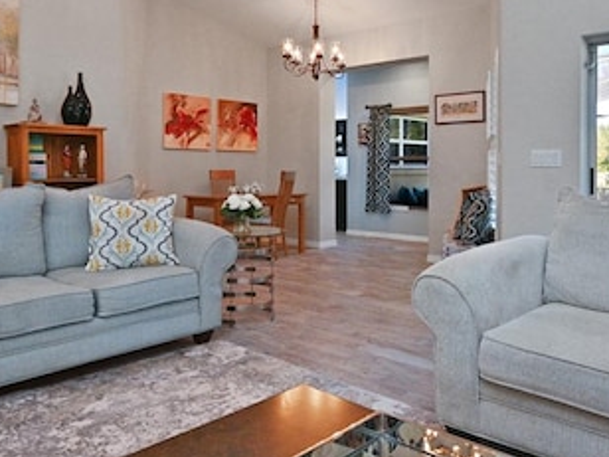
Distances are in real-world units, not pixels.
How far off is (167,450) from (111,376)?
1.76 metres

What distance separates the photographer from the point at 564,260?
2.27m

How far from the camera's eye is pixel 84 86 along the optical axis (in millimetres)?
5429

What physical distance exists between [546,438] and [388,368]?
122 centimetres

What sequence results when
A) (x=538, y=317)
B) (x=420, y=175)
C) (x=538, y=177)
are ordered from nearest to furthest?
(x=538, y=317), (x=538, y=177), (x=420, y=175)

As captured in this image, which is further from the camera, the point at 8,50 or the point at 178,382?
the point at 8,50

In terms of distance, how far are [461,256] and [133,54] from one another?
5117 mm

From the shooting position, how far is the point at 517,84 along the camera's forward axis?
3.68 metres

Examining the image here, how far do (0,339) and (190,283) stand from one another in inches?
38.2

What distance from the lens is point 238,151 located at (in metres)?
7.73

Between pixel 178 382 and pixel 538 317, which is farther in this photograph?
pixel 178 382

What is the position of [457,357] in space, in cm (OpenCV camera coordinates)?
(56, 46, 198)

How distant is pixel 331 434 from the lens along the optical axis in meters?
1.43

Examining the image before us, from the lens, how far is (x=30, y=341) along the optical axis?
2767 mm

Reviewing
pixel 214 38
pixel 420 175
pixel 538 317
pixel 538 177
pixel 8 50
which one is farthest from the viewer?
pixel 420 175

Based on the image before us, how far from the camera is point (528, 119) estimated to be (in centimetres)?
363

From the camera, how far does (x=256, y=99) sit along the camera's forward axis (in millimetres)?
7896

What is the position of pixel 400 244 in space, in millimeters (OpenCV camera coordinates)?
(1438, 210, 8020)

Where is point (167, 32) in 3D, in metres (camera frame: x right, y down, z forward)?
(-1.68, -2.44, 6.71)

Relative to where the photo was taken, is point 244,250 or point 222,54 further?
point 222,54

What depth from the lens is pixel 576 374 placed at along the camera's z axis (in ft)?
5.48

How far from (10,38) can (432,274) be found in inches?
181

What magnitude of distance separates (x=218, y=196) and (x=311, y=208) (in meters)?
1.47
